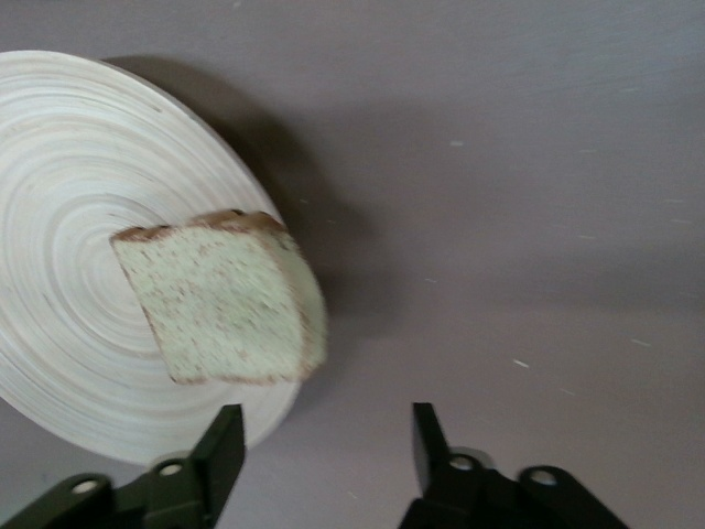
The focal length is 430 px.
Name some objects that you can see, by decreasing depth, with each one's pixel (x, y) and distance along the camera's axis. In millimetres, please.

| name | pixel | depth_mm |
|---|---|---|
| white round plate | [90, 151] | 262 |
| bread slice | [231, 295] | 253 |

